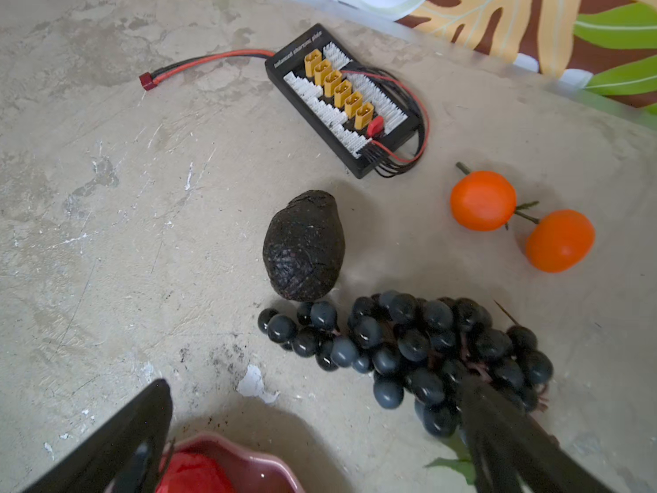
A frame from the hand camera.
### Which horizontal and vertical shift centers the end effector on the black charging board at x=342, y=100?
Right by 2.4 cm / up by 6.4 cm

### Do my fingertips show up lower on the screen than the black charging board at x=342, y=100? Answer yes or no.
Yes

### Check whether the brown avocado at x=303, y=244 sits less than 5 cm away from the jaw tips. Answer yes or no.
No

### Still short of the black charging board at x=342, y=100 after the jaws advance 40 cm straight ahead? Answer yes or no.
No

